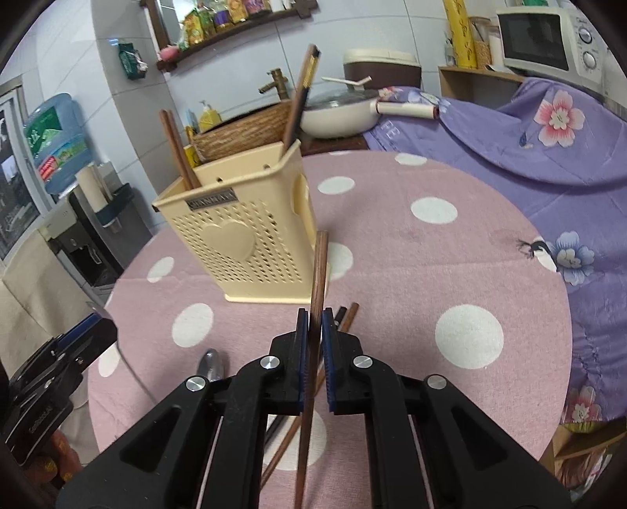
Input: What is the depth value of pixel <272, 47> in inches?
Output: 30.0
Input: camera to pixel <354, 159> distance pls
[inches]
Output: 20.8
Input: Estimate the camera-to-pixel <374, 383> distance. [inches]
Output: 2.7
